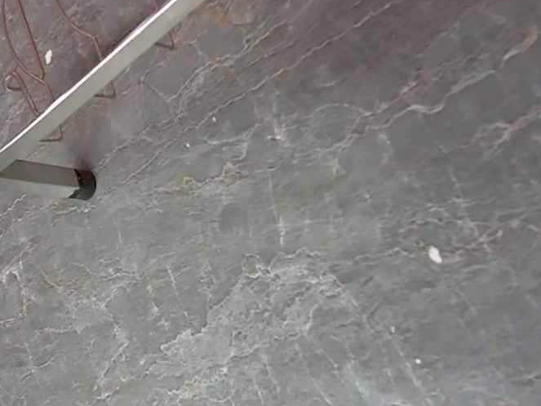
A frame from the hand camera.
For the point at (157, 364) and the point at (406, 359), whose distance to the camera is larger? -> The point at (157, 364)
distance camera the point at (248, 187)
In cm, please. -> 26.5 centimeters
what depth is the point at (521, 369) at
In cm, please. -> 22.3 centimeters
